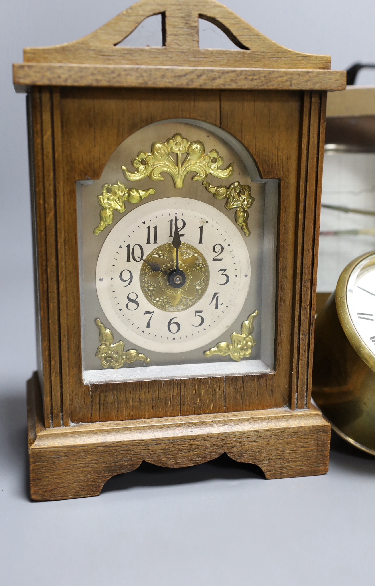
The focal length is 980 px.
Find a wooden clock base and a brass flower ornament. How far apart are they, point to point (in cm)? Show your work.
Wooden clock base: pixel (168, 446), depth ~ 62.2 cm
Brass flower ornament: pixel (178, 162), depth ~ 61.4 cm
Gap across the image ~ 18.0 cm
Depth gap = 62.2 - 61.4 = 0.8 cm
Total distance = sqrt(gap across the image**2 + depth gap**2) = sqrt(18.0**2 + 0.8**2) = 18.0 cm
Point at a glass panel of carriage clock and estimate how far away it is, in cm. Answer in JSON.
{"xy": [177, 258], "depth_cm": 62.8}
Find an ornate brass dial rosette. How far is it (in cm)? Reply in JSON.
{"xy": [160, 280], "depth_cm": 63.1}
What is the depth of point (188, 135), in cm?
61.3
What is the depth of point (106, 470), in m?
0.617
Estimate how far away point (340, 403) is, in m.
0.661
